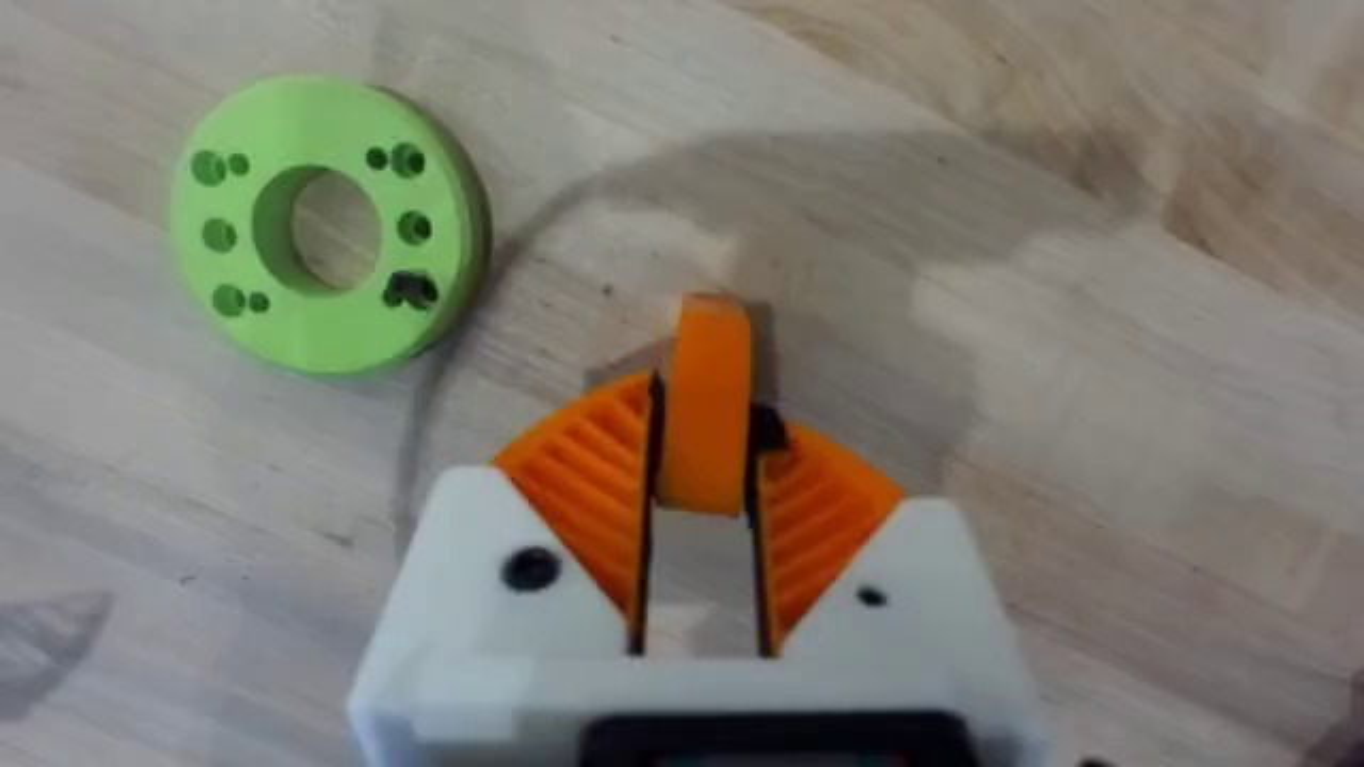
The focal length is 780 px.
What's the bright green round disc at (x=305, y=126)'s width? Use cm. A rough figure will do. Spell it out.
Nine centimetres.
